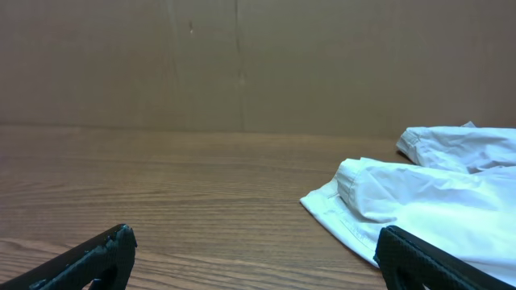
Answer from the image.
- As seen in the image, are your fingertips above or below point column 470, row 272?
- Above
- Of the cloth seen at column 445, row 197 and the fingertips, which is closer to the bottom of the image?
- The fingertips
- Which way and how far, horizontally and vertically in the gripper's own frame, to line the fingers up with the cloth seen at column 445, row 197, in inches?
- Right: 10 in and down: 5 in
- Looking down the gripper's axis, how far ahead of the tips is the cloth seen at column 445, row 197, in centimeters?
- 21 cm
